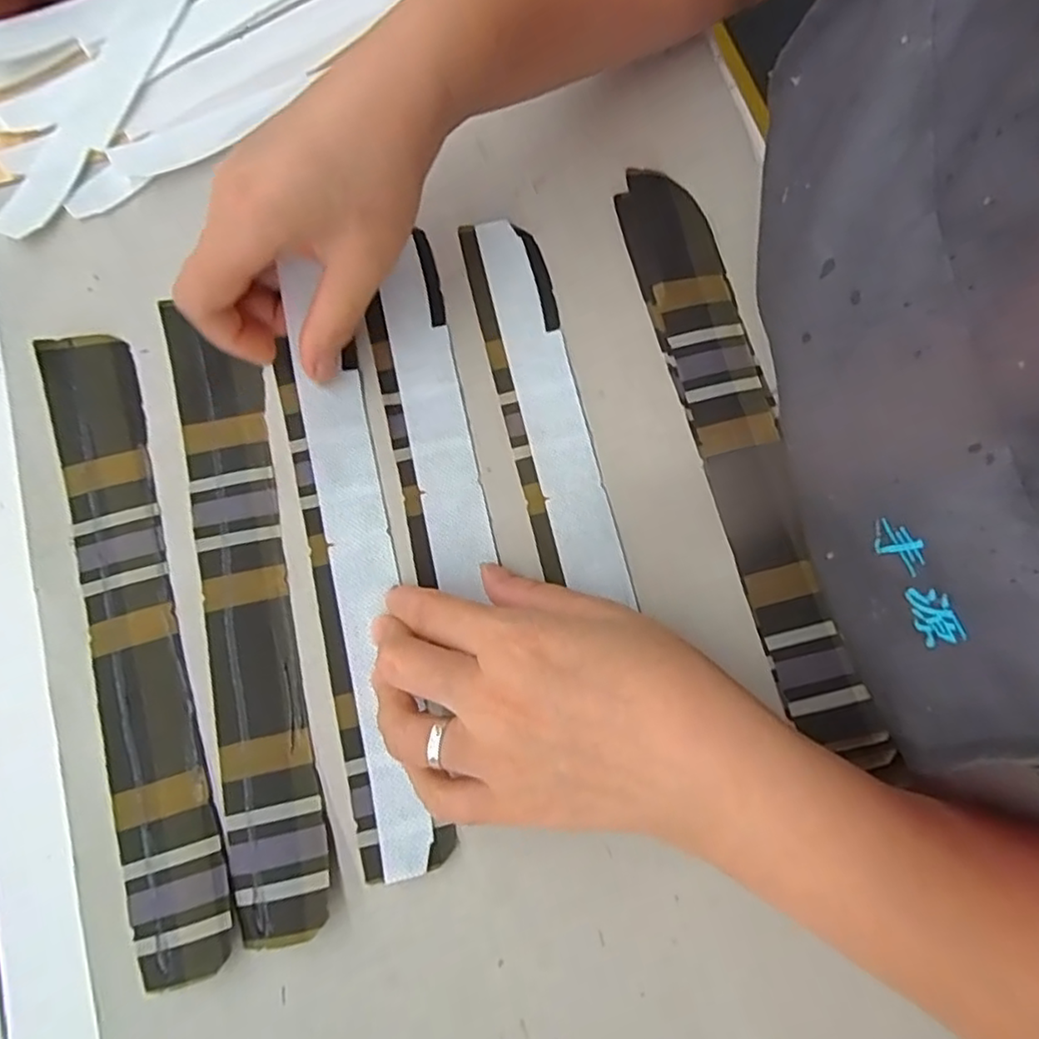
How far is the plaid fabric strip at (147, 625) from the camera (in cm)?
25.6
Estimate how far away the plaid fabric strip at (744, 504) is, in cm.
27.6
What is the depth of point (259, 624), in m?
0.26
